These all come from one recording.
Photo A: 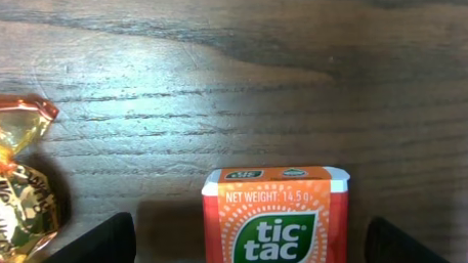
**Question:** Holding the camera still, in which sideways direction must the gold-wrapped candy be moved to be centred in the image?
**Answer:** right

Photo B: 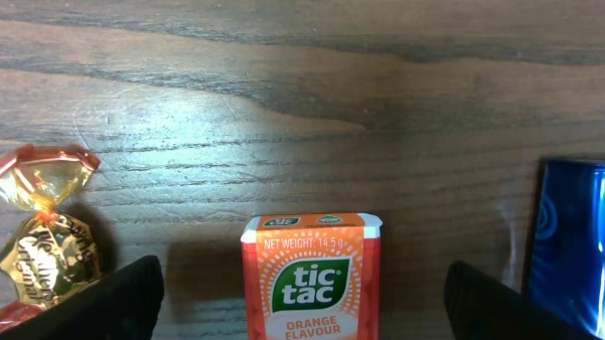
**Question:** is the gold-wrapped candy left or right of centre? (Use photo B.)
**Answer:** left

